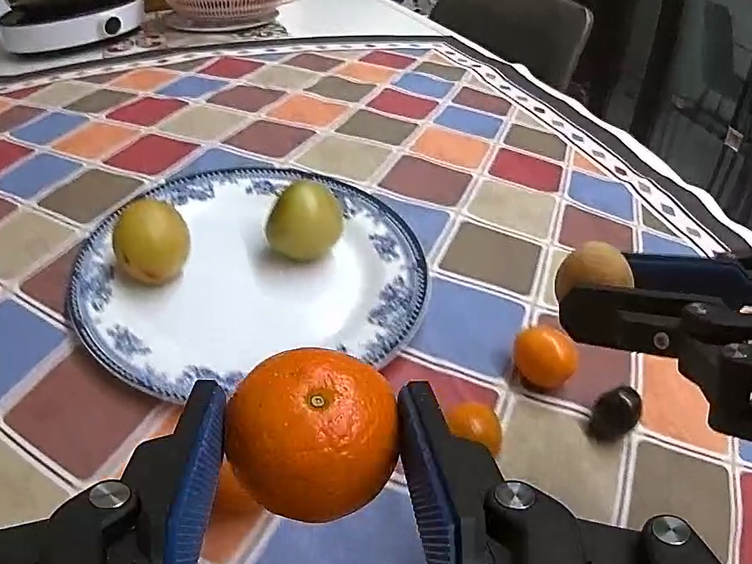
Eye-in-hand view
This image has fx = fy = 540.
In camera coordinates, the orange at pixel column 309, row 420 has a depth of 4.0 in.
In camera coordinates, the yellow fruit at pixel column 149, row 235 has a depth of 11.7 in.
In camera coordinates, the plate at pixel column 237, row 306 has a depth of 12.2 in.
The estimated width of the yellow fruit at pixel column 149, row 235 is 1.8 in.
